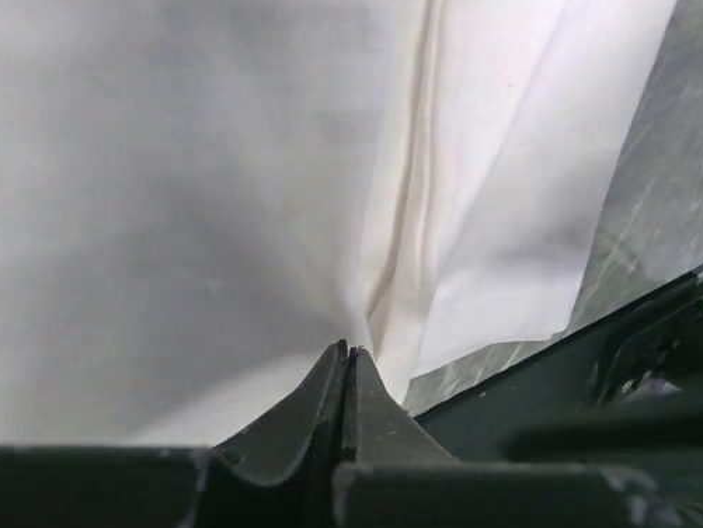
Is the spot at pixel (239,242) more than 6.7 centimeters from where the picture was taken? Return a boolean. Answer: True
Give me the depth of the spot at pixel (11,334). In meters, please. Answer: 0.120 meters.
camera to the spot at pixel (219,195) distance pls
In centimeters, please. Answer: 13.5 centimeters.
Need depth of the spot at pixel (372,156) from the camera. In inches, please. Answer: 6.2 inches.
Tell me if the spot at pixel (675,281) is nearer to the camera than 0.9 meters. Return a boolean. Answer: True
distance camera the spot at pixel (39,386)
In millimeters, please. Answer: 129 millimeters.
